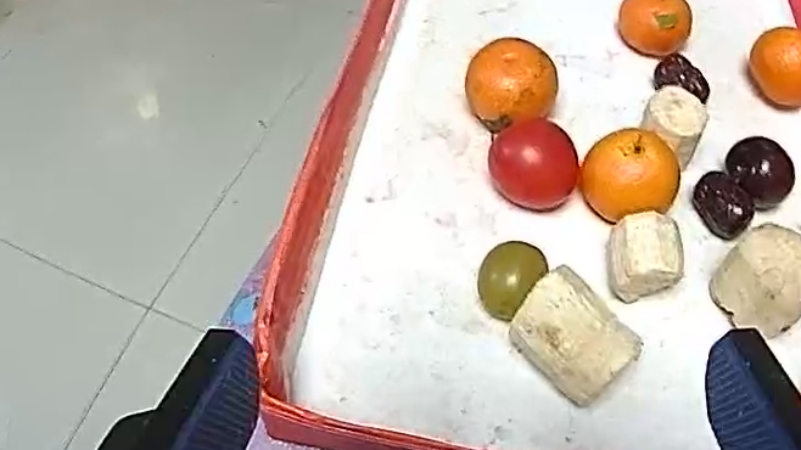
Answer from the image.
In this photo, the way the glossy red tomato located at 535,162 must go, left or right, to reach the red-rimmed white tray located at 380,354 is left.
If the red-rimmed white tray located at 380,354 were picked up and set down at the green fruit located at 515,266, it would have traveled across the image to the right.
